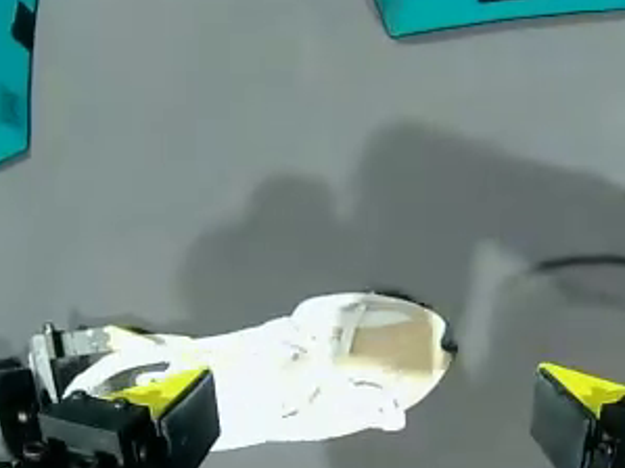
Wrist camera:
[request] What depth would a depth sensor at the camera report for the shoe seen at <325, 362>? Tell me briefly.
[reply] 285 millimetres or so.
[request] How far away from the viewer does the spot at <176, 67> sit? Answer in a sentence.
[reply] The camera is 402 millimetres from the spot at <176, 67>.
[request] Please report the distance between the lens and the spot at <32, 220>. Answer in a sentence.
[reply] It's roughly 397 millimetres from the lens.
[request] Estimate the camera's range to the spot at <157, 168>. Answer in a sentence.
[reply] I'd estimate 391 millimetres.
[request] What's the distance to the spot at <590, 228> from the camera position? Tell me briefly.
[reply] 349 millimetres or so.
